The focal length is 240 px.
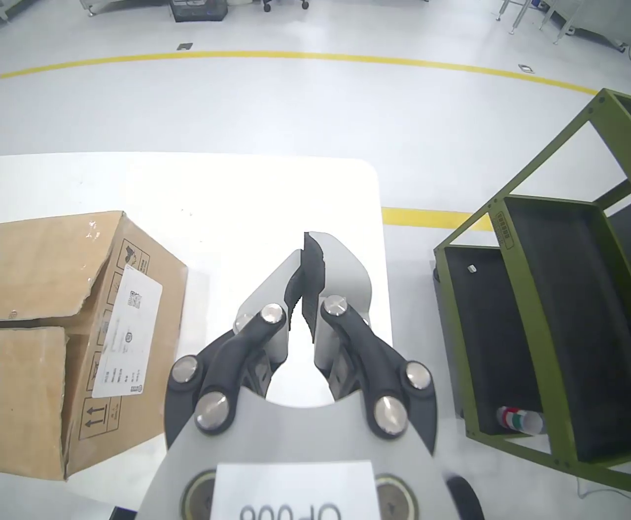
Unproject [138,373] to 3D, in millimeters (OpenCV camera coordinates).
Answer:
(-189, 137, 254)

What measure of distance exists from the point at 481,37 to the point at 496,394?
301.7cm

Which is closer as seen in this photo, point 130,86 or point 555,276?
point 555,276

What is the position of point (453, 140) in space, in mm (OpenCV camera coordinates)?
(906, -689, 1433)

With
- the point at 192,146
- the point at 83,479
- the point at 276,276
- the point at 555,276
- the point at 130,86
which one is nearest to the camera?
the point at 276,276

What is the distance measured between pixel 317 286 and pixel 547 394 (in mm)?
689

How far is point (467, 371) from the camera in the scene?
734 mm

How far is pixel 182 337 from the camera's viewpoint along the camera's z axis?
348 mm

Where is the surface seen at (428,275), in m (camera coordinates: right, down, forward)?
(0.515, 0.110, 1.013)

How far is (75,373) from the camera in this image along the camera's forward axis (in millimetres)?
182

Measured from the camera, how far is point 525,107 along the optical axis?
1618 mm

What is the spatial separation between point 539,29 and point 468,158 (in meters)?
2.684

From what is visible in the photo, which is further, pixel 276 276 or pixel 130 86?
pixel 130 86

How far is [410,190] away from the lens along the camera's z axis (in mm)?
1247

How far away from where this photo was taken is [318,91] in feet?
5.254

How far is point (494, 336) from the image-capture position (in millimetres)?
792

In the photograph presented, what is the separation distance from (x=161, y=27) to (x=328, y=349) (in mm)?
3187

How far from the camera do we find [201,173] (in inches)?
18.74

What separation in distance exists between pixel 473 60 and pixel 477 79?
1.011ft

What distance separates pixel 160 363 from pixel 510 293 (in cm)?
111.8

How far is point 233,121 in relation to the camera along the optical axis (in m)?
1.465

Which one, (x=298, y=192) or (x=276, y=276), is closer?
(x=276, y=276)

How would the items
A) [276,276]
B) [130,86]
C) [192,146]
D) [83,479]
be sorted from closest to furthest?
[276,276] → [83,479] → [192,146] → [130,86]
